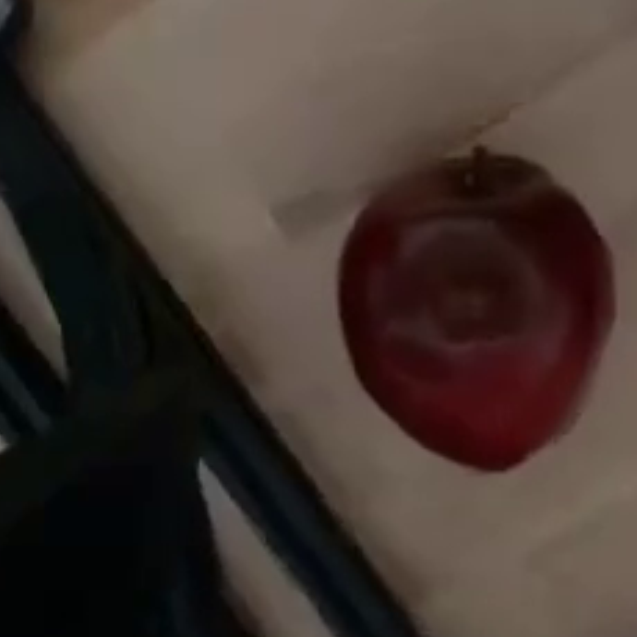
For a person standing opposite the camera and facing it, which side of the red apple @ (474, 306) is the black frame rail @ (319, 555) on from their point of view, right or left?
Options: right | left
=> right
Splitting the picture with one vertical line so the black frame rail @ (319, 555) and the red apple @ (474, 306) land on different sides, which side gets the red apple @ (474, 306): right or left?
Options: left | right
=> right
